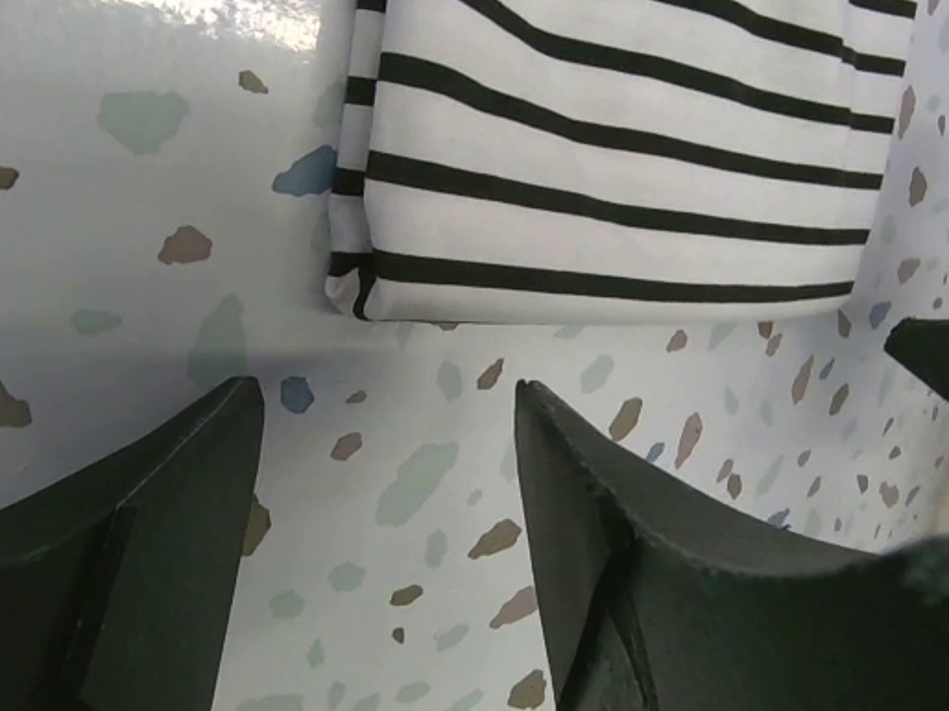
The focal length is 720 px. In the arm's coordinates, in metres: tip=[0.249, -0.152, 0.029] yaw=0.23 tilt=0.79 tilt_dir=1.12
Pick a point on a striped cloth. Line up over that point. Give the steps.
Striped cloth: at (632, 37)
Spot straight below the gripper: (340, 360)
Error right in the picture ~ 0.074 m
Error up in the picture ~ 0.072 m
Picture right, in the arm's axes = (cos(yaw), sin(yaw)) = (cos(0.23), sin(0.23)) = (0.974, 0.228)
Picture up, in the arm's axes = (-sin(yaw), cos(yaw)) = (-0.228, 0.974)
Move = error right * picture right + error up * picture up = 0.074 * (0.974, 0.228) + 0.072 * (-0.228, 0.974) = (0.056, 0.087) m
Goal = tip + move = (0.249, -0.152) + (0.056, 0.087) = (0.305, -0.065) m
Length of the move = sqrt(0.056**2 + 0.087**2) = 0.103 m
Already lined up (within 0.02 m)? 0.103 >= 0.02, so no
